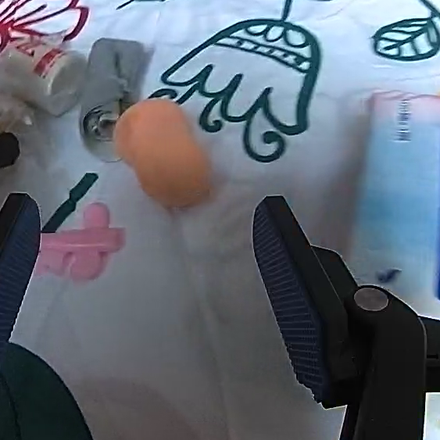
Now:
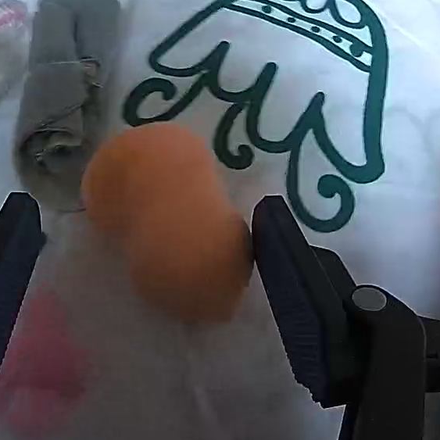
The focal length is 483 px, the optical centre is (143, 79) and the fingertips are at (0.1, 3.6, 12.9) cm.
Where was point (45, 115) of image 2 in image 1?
[96, 104]
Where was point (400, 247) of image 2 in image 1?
[316, 171]
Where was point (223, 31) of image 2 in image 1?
[210, 58]
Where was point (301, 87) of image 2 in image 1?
[257, 86]
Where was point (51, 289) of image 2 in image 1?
[97, 203]
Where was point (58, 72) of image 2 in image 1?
[104, 84]
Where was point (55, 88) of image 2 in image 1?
[102, 92]
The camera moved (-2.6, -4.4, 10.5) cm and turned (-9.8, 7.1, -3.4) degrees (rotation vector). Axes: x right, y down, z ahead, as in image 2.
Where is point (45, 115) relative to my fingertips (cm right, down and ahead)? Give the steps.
Match in image 1: (96, 104)
Lens distortion: small
Corrected for the turn = (96, 104) rotated by (9.8, -7.1, 3.4) degrees = (35, 16)
Disparity in y = 16 - 115 = -99 px
Pixels from centre = 16 - 79 = -63 px
Depth = (focal length * move down - pixels from centre * move ahead) / disparity = (483 * (-4.4) - (-63) * 10.5) / (-99) = (-2125.2 - (-661.5)) / (-99) = -1463.7 / (-99) = 14.8 cm
Right of the camera = (x - centre x) * depth / focal length = (45 - 143) * 14.8 / 483 = -3.0 cm
Down from the camera = (y - centre y) * depth / focal length = (115 - 79) * 14.8 / 483 = 1.1 cm
Offset = (right, down, depth) - fingertips = (-3.0, 1.1, 14.8) - (0.1, 3.6, 12.9) = (-3.1, -2.5, 1.9) cm
Between the fingers? no
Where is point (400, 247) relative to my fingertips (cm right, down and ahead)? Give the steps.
Match in image 1: (316, 171)
Lens distortion: too large to triangulate
Depth ≈ 12.9 cm
Right of the camera ≈ 8.0 cm
Down from the camera ≈ 5.3 cm
Offset = (right, down, depth) - fingertips = (8.0, 5.3, 12.9) - (0.1, 3.6, 12.9) = (7.9, 1.7, 0.0) cm
Between the fingers? no
